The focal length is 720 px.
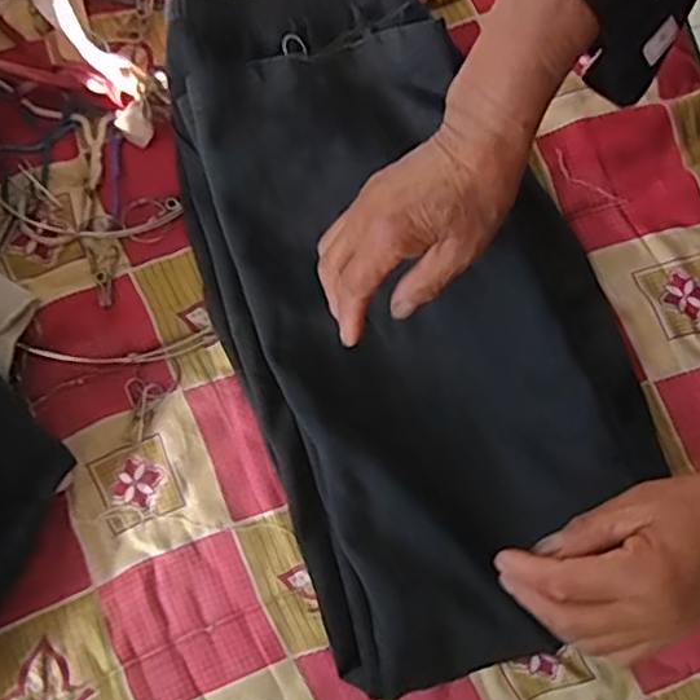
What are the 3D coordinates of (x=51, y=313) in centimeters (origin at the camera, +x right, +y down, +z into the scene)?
(-21.1, -2.6, 52.9)

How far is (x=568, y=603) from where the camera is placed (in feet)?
1.179

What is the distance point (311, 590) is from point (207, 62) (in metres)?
0.358

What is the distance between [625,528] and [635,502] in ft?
0.048

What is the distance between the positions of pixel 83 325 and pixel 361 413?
0.699ft

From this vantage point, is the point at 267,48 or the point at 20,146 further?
the point at 20,146

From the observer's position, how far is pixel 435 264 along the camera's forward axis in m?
0.397

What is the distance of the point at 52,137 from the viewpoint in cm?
55.8

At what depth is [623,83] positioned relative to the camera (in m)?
0.385

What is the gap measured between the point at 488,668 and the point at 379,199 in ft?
1.041

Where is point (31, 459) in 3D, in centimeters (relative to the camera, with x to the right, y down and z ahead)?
(-21.1, 7.3, 49.6)

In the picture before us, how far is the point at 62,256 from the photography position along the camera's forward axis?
1.774 ft

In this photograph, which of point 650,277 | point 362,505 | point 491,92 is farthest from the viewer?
point 650,277

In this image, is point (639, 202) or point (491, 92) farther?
point (639, 202)

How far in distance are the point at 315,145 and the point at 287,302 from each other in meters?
0.107

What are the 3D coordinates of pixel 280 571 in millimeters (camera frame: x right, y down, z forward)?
(-48, 153, 502)

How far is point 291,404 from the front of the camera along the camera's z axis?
1.572 ft

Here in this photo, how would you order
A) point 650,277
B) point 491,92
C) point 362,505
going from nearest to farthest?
point 491,92, point 362,505, point 650,277

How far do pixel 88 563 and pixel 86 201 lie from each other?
0.260 meters

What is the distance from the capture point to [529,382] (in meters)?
0.473

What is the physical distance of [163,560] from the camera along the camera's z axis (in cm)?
50.9

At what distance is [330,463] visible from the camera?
18.54 inches
